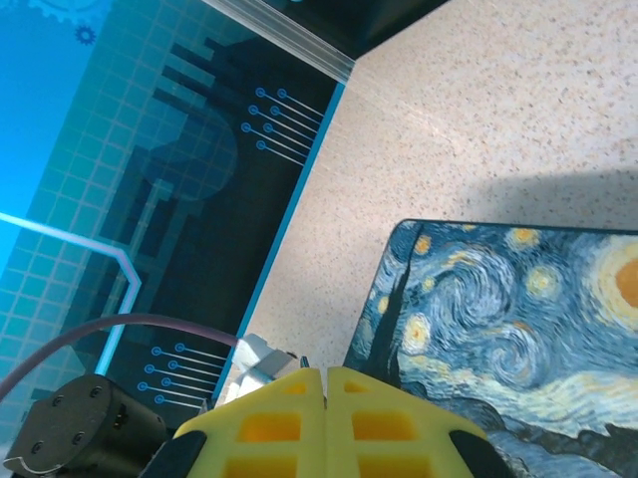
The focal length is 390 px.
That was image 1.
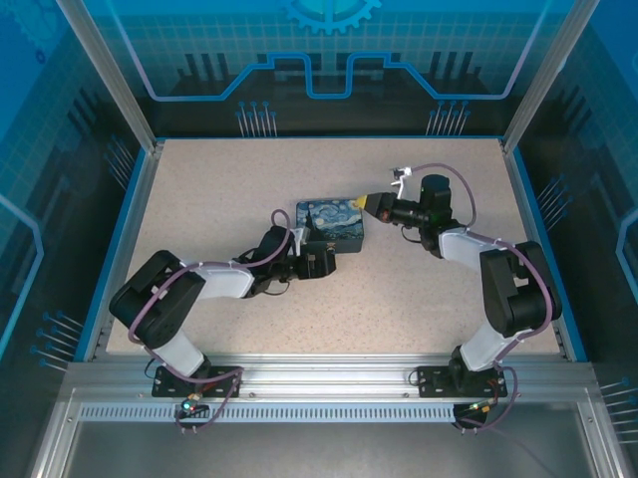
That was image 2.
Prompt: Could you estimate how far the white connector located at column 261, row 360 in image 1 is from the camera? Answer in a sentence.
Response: The white connector located at column 261, row 360 in image 1 sits about 23.4 centimeters away.

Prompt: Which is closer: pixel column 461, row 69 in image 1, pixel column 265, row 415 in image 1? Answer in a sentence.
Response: Pixel column 265, row 415 in image 1 is nearer.

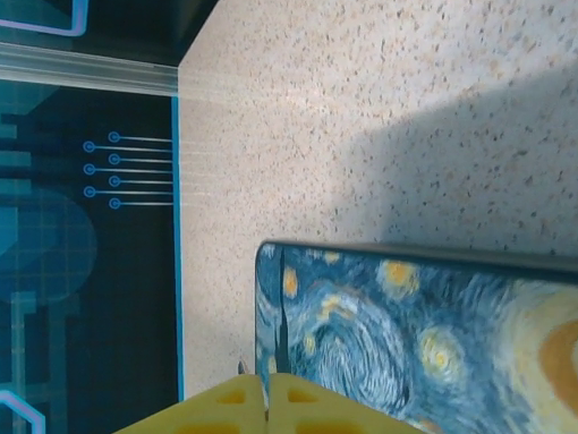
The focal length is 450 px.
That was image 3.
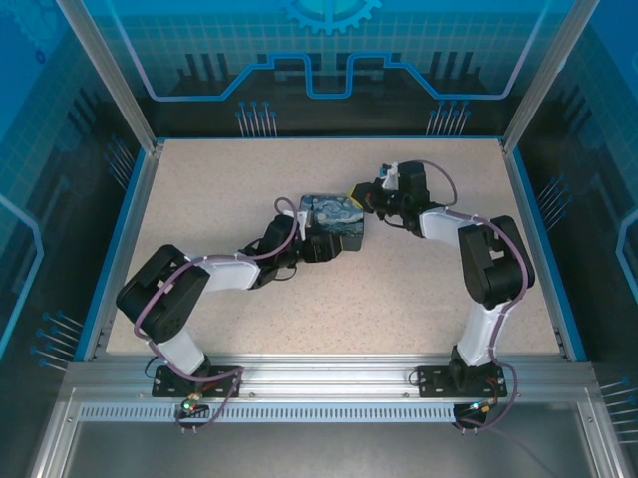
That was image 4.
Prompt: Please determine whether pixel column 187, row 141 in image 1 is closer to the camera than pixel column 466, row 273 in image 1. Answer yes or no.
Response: no

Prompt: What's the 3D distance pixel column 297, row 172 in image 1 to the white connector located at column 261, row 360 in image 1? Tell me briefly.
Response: About 61.0 centimeters.

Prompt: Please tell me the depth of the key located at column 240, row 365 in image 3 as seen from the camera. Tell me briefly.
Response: Roughly 44.7 centimeters from the viewpoint.

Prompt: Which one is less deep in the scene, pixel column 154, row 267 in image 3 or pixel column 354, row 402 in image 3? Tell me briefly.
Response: Going with pixel column 354, row 402 in image 3.

